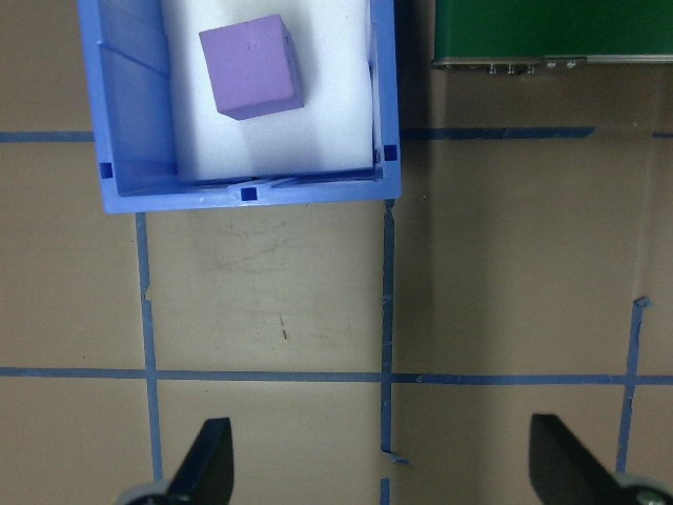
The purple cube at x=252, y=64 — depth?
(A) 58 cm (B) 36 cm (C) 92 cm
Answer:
B
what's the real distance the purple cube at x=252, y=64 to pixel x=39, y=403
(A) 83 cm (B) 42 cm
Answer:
B
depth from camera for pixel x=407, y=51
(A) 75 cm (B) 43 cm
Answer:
B
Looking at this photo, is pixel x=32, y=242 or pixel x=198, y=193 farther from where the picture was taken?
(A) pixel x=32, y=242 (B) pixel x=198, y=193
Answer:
A
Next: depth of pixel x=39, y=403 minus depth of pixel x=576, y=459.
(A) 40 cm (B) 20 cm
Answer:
A
